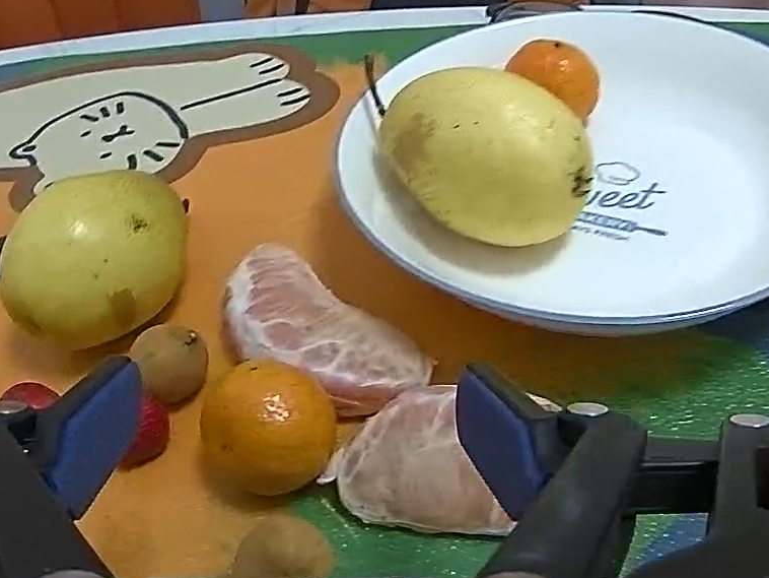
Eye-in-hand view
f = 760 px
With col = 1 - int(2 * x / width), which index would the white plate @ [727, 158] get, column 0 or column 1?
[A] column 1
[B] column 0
B
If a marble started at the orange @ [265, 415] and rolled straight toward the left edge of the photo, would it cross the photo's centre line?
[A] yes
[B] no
B
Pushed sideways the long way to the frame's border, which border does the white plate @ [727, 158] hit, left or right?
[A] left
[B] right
A
